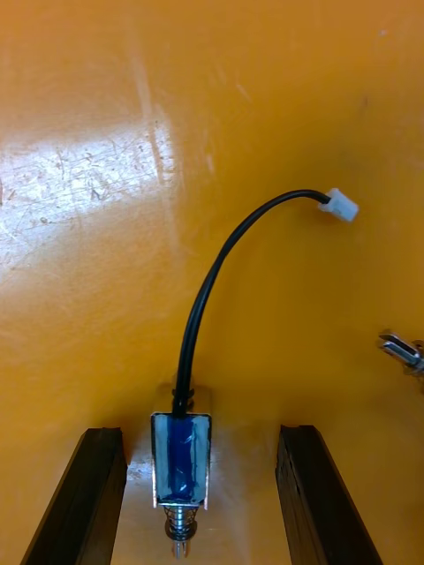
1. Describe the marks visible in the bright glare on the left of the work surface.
The glare shows many fine scratches and scuffs.
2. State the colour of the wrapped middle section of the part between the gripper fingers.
The wrapped middle section is blue.
3. I need the actual distance from the black lead at (x=207, y=291) to the white connector at (x=339, y=206), not the on-screen one. Answer in cm. Format: JSON
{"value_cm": 4.0}
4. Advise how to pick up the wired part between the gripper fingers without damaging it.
Grip it gently by the sides of its rigid body and avoid pulling on the wires.
5. How far is the black lead at (x=207, y=291) from me, looking through this camera? Answer in cm. Format: JSON
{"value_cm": 8.9}
6. How far off is the white connector at (x=339, y=206) from whoever took this picture? Answer in cm. Format: JSON
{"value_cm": 8.7}
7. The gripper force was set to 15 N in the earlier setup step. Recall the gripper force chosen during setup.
15 N
